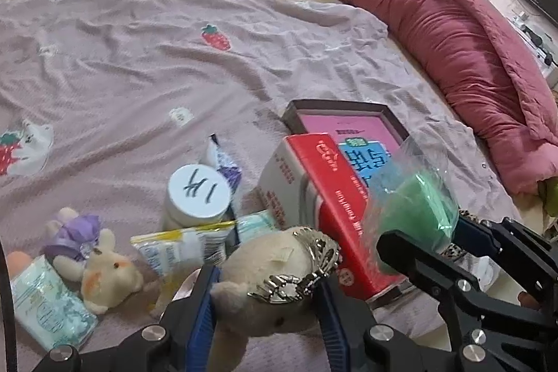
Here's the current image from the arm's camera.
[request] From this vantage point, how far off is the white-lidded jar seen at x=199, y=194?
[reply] 23 cm
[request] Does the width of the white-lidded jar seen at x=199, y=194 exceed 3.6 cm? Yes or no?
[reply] Yes
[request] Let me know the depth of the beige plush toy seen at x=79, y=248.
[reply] 24 cm
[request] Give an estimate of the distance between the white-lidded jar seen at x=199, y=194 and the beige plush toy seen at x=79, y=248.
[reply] 12 cm
